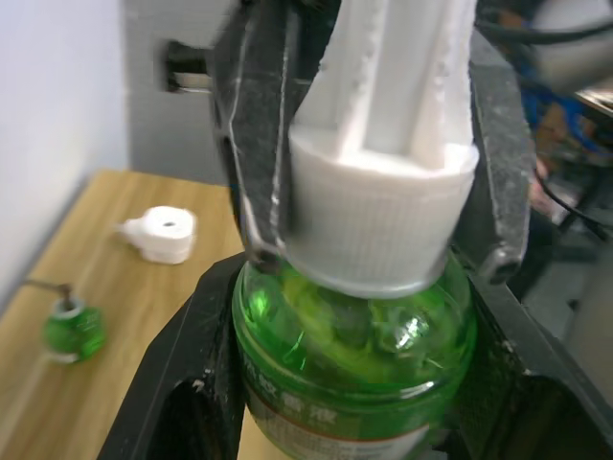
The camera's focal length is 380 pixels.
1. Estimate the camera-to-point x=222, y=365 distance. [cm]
6.0
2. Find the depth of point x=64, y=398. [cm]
29.9
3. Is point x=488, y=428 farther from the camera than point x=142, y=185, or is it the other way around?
point x=142, y=185
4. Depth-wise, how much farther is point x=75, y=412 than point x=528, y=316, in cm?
22.9
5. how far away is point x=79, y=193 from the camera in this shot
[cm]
50.9
